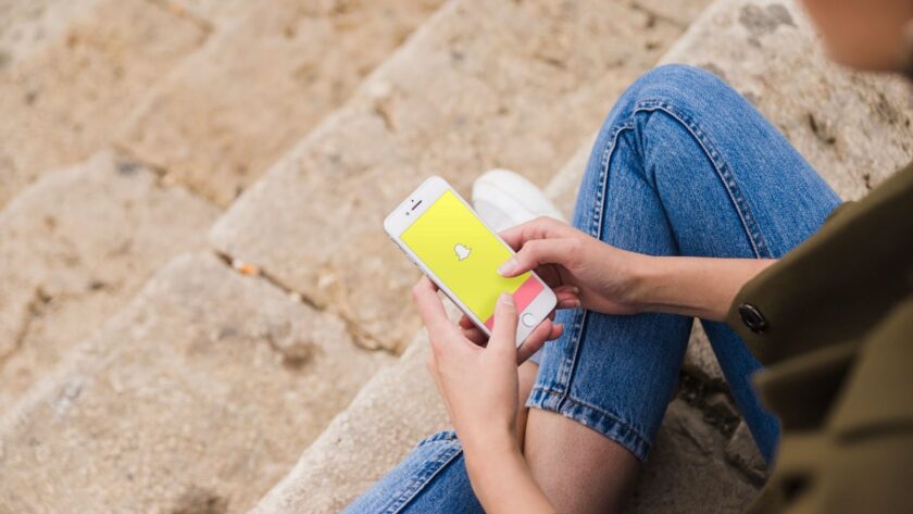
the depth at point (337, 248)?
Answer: Estimated at 127.4 centimeters.
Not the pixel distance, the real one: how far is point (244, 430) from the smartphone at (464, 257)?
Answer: approx 33.7 centimeters
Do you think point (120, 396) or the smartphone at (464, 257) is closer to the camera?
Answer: The smartphone at (464, 257) sits closer.
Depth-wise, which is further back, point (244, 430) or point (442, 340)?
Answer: Point (244, 430) is more distant.
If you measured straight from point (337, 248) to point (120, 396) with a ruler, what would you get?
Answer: About 26.4 centimeters, straight-line.
